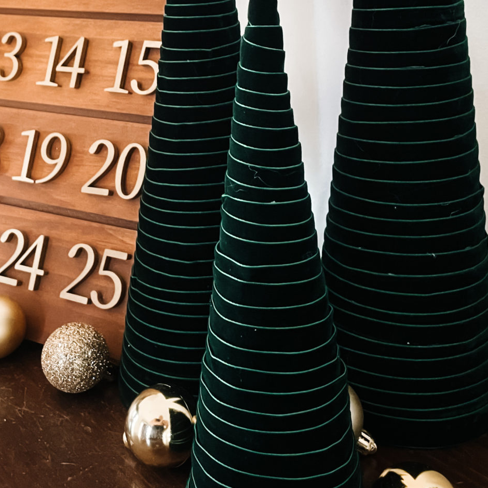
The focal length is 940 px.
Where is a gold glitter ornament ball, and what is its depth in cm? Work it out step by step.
Pixel: (75, 358)
Edge pixels: (60, 391), (91, 325)
Size in pixels = sqrt((91 - 60)^2 + (391 - 325)^2) = 73 px
Physical size ≈ 5.4 cm
Distance = focal length * physical size / size in pixels = 940 * 5.4 / 73 = 69.5 cm
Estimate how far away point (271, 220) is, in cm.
51.6
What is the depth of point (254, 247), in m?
0.52
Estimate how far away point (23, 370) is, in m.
0.75
